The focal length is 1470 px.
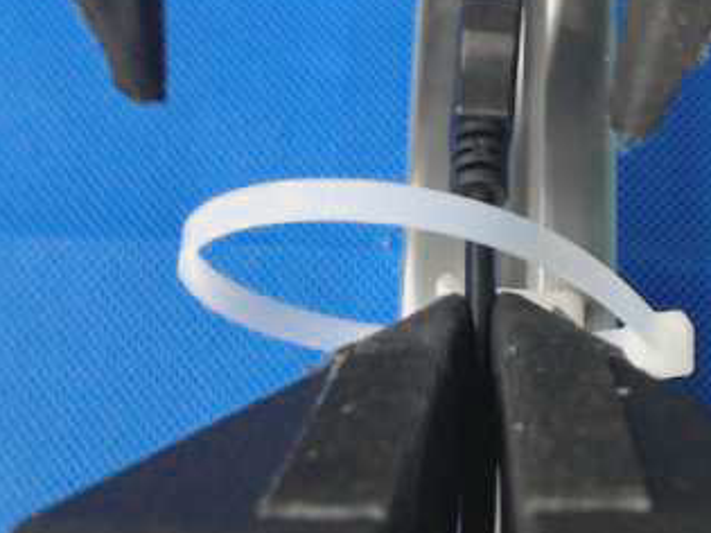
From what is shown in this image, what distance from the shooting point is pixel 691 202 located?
9.47 inches

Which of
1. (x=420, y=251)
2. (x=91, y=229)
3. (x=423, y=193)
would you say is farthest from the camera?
(x=91, y=229)

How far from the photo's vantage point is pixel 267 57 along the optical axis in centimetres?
25.9

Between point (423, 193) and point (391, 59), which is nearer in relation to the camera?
point (423, 193)

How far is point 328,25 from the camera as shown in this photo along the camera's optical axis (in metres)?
0.26

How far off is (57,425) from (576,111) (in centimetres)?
9.4

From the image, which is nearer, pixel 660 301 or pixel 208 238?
pixel 208 238

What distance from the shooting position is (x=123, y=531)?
0.266 ft

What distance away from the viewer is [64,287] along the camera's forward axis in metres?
0.24

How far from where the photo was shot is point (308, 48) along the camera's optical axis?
0.26 meters

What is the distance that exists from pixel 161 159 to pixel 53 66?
0.091ft

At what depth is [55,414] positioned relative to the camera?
9.23 inches

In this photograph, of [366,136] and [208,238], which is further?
[366,136]

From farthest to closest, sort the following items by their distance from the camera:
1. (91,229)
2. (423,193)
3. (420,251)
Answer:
(91,229), (420,251), (423,193)

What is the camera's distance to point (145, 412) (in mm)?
233

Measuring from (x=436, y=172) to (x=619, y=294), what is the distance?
5.0 cm

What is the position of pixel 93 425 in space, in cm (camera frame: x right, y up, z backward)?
(-4.1, -2.5, -23.3)

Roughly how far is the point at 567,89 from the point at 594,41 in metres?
0.01

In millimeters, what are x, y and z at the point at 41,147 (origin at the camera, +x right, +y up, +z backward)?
(-53, 20, -255)

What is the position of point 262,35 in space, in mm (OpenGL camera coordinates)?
(-16, 41, -261)

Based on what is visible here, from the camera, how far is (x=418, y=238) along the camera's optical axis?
0.684ft

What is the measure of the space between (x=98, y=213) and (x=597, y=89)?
0.280 feet
